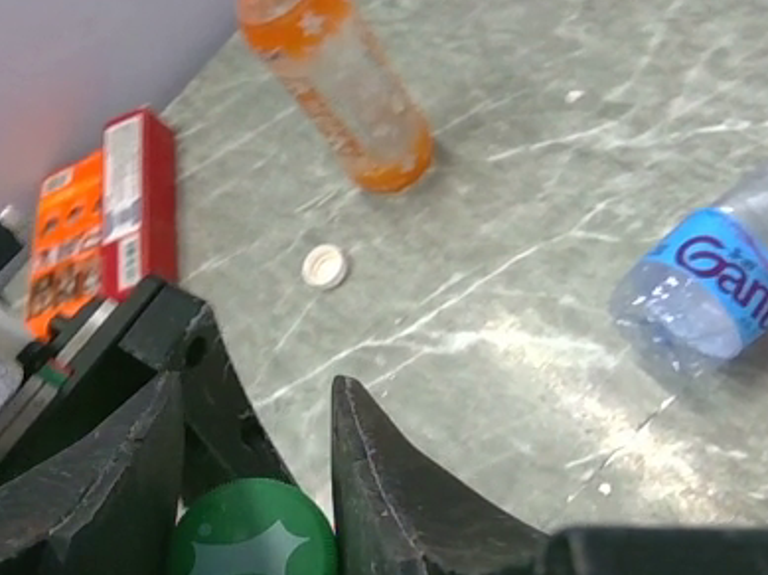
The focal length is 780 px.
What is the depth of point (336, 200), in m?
0.58
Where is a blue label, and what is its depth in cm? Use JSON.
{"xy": [709, 247], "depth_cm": 36.2}
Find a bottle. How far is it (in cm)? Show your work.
Pixel: (301, 24)
Endpoints: (278, 76), (367, 24)
Span in pixels = √((367 - 278)² + (76 - 24)²) = 103 px
True span ≈ 5.9 cm
Depth = focal length · true span / span in pixels = 780 · 5.9 / 103 = 44.7 cm
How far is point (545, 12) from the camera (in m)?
0.55
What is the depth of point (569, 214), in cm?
48.2
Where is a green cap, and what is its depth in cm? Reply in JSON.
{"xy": [253, 558], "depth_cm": 11.5}
